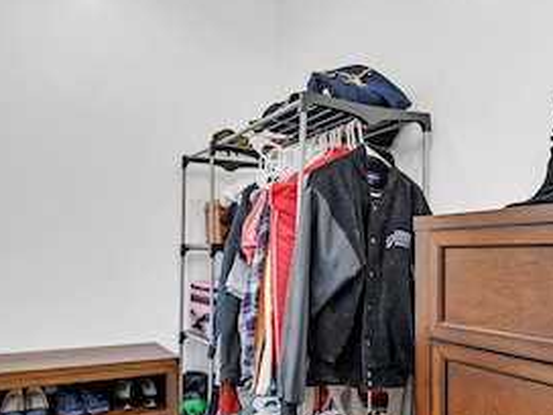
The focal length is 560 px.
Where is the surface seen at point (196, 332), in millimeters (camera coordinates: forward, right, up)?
(2536, -364, -583)

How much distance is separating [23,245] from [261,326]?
1.20 meters

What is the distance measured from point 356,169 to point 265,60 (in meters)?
1.48

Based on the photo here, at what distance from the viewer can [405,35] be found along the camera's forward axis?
79.4 inches

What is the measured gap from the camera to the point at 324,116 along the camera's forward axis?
2.05 meters

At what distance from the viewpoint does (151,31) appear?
2747mm

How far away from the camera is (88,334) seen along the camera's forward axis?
2.49 m

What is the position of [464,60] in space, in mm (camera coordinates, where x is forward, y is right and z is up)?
(1733, 583, 446)

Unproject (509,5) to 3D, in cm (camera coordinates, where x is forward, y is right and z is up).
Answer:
(158, 65, 56)

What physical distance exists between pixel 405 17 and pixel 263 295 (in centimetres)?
110

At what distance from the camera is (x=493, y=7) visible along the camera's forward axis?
1.64 meters

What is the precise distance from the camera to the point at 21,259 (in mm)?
2405

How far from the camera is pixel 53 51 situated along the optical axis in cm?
254

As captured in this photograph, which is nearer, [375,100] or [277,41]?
[375,100]

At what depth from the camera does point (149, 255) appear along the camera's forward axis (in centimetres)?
263

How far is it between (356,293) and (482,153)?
0.56 meters

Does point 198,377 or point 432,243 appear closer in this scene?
point 432,243

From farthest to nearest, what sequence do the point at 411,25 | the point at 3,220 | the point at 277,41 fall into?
the point at 277,41, the point at 3,220, the point at 411,25

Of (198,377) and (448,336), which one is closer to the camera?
(448,336)

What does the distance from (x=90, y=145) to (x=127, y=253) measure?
51 cm

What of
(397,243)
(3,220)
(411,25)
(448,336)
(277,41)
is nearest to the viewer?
(448,336)

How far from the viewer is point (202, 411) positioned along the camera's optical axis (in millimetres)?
2476

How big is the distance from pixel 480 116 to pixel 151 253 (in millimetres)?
1615
